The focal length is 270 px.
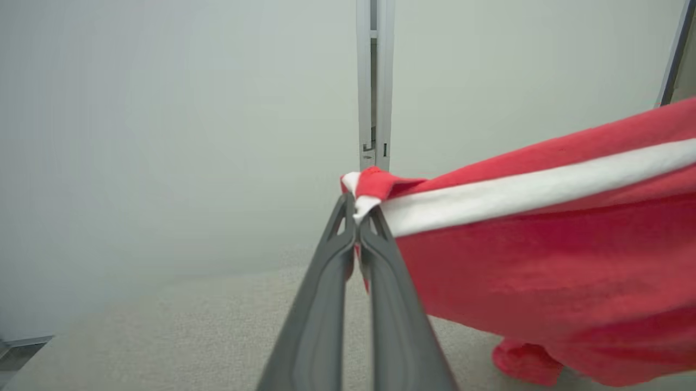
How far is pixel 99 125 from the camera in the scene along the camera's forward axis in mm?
518

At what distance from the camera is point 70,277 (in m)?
0.596

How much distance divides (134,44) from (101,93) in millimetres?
118

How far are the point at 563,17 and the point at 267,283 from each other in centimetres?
91.6

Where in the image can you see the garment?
[544, 260]

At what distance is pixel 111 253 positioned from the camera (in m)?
0.599

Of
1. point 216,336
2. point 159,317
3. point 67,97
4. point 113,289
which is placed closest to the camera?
point 216,336

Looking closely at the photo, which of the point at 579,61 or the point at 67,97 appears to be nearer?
the point at 67,97

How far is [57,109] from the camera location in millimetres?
492

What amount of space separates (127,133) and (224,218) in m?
0.266

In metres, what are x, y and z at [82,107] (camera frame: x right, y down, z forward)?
(-0.525, -0.160, 0.501)

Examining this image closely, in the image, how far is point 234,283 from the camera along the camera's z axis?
417mm

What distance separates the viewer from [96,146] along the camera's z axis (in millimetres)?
527

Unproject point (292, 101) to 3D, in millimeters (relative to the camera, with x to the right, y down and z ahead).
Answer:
(-121, -190, 585)

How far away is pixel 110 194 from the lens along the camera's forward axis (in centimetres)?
56.0

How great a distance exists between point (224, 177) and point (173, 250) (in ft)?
0.732

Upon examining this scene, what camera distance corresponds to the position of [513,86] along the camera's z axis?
672 mm

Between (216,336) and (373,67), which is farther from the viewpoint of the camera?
(373,67)
